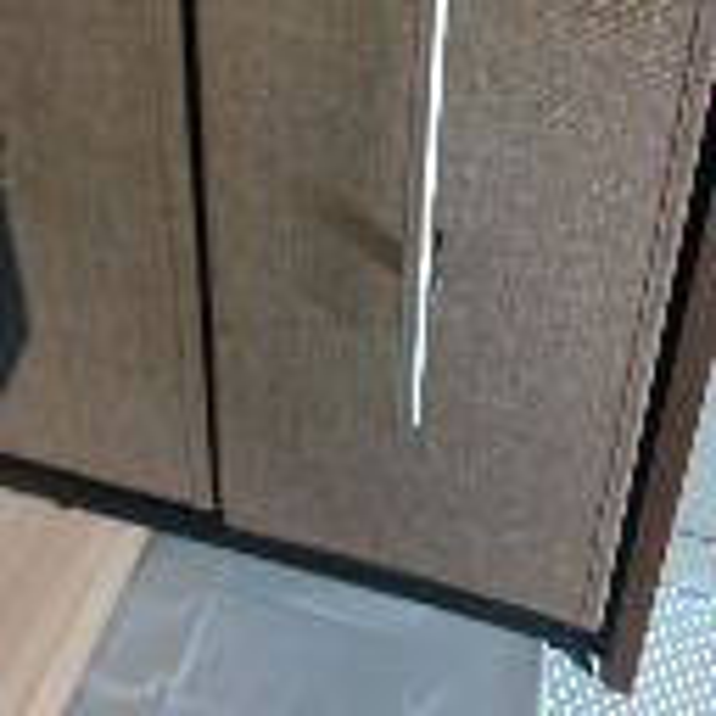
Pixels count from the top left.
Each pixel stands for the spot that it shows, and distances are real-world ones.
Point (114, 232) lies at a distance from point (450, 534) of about 19.5 centimetres.
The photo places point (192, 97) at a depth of 30.1 centimetres.
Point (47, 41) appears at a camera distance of 30.7 centimetres.
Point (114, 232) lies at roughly 33.0 centimetres from the camera.
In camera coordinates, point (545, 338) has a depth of 29.1 centimetres.
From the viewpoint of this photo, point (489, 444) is 31.5 centimetres away.
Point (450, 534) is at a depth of 33.9 centimetres.
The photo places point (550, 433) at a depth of 30.6 centimetres.
